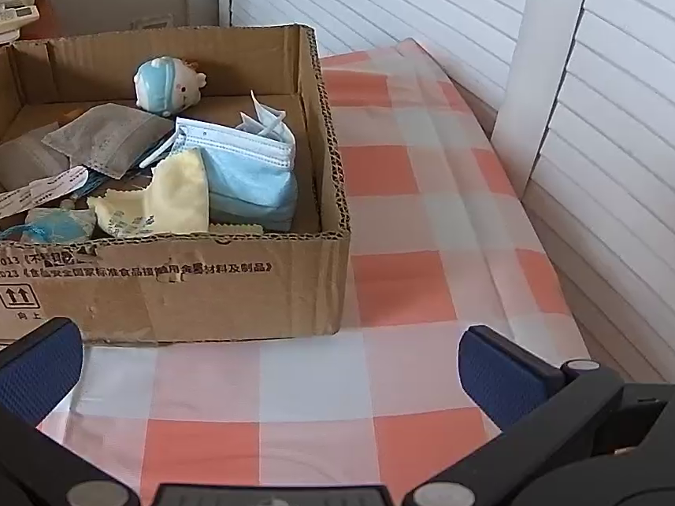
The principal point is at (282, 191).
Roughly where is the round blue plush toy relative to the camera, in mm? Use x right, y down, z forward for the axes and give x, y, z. (-82, -79, 429)
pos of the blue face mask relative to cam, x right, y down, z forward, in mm (-18, -10, 341)
